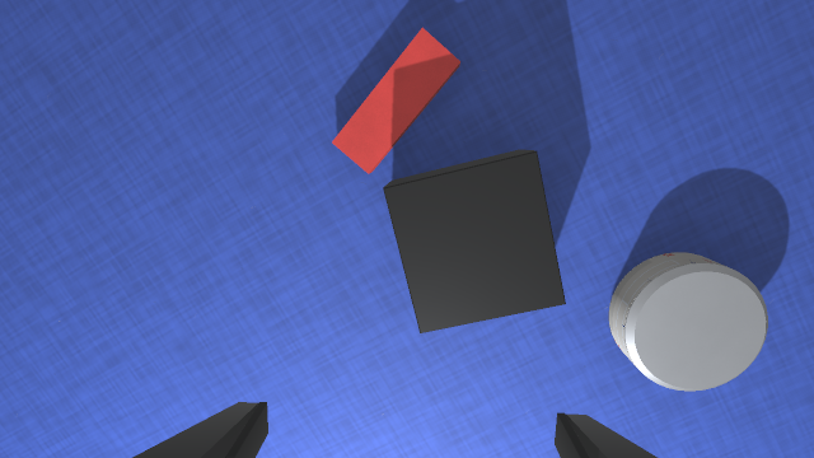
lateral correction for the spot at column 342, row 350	left
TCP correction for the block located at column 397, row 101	1.2 centimetres to the left, then 9.5 centimetres up
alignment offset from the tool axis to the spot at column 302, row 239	8.1 centimetres to the left, then 0.2 centimetres up
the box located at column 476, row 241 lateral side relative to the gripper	right
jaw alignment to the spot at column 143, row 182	19.3 centimetres to the left, then 4.2 centimetres up
